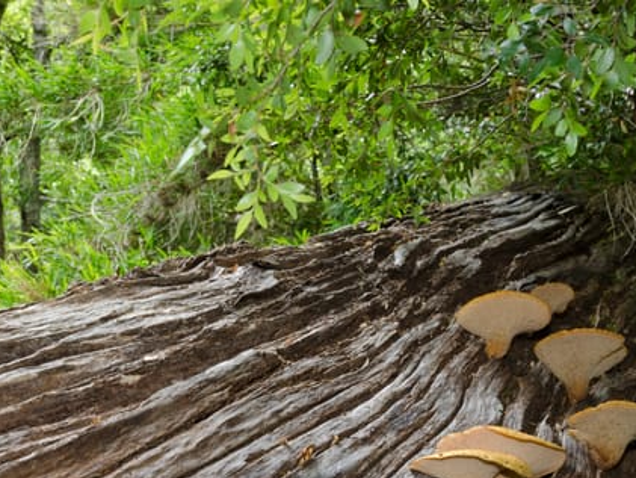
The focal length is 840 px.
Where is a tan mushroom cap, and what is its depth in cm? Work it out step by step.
Location: (509, 445)
Endpoints: (441, 437), (564, 462)
Size in pixels = √((564 − 441)² + (462 − 437)²) = 126 px
True size ≈ 12.0 cm
Depth = focal length × true size ÷ size in pixels = 840 × 12.0 ÷ 126 = 80.0 cm
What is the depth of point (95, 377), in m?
0.84
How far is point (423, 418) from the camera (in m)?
0.93
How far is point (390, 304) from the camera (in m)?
1.13
